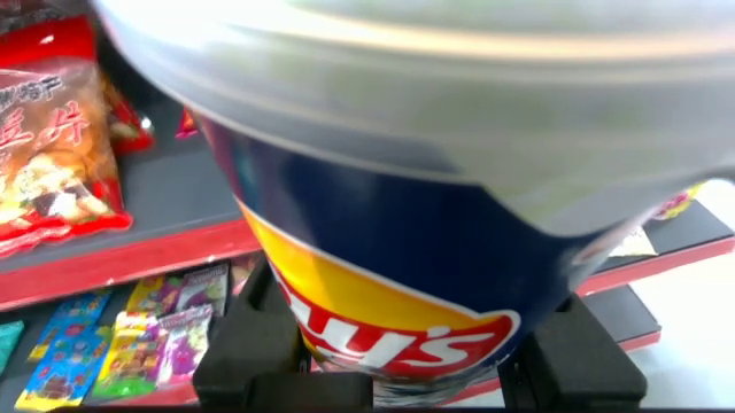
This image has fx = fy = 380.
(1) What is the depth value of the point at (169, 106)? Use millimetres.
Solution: Looks like 579 millimetres.
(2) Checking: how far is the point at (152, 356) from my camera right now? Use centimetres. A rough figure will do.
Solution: 72 centimetres from the camera.
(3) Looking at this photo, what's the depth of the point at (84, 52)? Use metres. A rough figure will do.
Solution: 0.45 metres, roughly.
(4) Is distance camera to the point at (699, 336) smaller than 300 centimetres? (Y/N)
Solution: Y
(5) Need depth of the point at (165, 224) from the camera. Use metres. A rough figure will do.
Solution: Looks like 0.41 metres.
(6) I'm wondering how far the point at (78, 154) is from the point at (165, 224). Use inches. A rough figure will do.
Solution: It comes to 5 inches.
